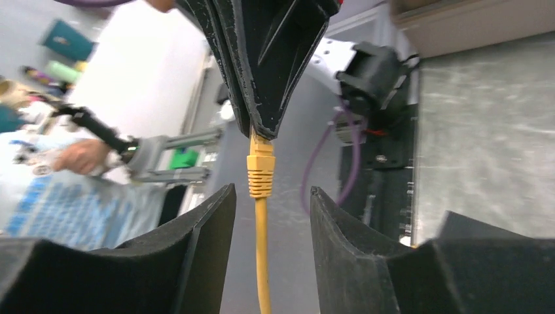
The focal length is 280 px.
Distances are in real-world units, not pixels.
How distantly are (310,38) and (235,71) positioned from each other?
52 mm

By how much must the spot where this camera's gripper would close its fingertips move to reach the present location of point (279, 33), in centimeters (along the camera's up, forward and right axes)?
(8.4, 0.2, 0.4)

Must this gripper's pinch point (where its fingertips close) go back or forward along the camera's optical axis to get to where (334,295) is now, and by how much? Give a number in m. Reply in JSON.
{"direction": "back", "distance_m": 0.073}

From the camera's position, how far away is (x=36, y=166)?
2.447ft

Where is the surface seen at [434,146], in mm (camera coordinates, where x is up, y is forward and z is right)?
(14, 427, 229)

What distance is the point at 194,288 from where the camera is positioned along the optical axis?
0.08 metres

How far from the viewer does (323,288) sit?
9.7cm

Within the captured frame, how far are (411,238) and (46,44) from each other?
2709 millimetres

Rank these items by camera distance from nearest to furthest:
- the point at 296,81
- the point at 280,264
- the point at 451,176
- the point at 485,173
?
1. the point at 296,81
2. the point at 485,173
3. the point at 451,176
4. the point at 280,264

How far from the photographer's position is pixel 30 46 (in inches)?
80.60

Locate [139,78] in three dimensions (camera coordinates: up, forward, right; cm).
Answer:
(62.8, 230.6, -117.4)

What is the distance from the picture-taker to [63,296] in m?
0.04

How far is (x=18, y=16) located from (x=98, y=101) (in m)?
0.82

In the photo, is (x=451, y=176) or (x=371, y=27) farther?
(x=371, y=27)

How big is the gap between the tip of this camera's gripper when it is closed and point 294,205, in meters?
0.40

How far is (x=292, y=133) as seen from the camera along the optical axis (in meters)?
0.62

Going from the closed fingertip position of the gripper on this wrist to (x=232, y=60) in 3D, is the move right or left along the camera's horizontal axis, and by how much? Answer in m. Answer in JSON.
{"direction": "left", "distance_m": 0.020}

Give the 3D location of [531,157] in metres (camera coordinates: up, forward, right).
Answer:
(-0.003, 0.348, 0.308)

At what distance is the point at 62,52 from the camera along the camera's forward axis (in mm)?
2113

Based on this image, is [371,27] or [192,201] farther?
[192,201]

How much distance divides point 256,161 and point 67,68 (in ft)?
8.55

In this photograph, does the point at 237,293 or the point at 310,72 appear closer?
the point at 310,72

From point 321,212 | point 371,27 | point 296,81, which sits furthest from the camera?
point 371,27

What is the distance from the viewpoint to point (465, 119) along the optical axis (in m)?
0.41

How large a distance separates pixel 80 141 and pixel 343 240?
92.1 cm

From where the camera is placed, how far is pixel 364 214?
442 mm

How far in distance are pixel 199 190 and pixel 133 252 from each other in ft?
2.35
